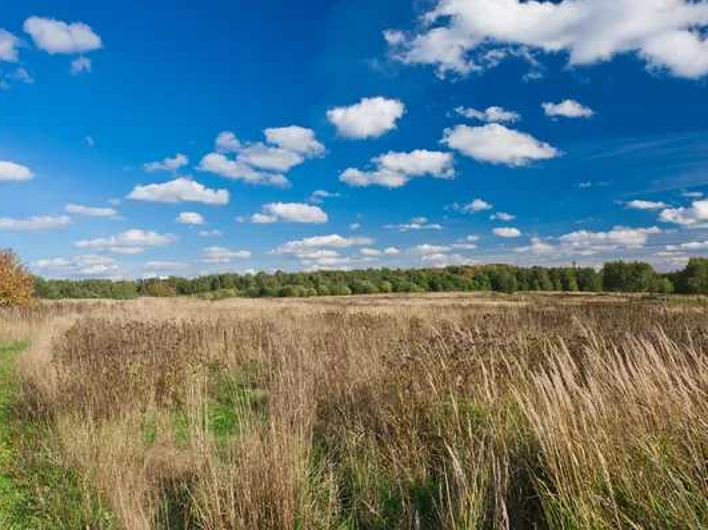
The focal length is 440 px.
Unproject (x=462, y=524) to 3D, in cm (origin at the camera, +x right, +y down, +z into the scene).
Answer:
(74, 178, 302)

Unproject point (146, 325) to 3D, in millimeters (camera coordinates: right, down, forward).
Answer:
(-5881, 1723, 12221)

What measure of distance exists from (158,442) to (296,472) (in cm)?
265

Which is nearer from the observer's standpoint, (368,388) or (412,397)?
(412,397)

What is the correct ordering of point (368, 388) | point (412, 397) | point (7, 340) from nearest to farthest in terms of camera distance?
point (412, 397)
point (368, 388)
point (7, 340)

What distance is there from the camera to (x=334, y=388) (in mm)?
6442

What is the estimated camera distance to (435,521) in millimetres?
3537

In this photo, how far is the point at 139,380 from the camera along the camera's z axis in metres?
7.11

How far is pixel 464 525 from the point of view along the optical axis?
2.88m

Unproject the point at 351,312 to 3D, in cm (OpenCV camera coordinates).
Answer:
(-14, 226, 2080)

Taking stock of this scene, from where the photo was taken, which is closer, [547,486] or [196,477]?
[547,486]

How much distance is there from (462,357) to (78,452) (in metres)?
4.58

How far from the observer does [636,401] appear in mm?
4063

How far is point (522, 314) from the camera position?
15.9 m

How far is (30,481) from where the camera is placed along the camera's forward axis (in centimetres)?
460

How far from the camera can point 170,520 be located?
3902 millimetres

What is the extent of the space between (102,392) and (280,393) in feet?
12.2

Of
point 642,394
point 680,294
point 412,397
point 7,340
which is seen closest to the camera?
point 642,394

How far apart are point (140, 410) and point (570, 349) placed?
7.01 m

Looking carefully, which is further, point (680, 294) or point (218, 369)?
point (680, 294)

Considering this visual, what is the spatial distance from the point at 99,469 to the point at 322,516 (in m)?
2.36

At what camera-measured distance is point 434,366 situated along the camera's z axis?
5507 millimetres

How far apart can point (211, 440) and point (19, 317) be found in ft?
64.5
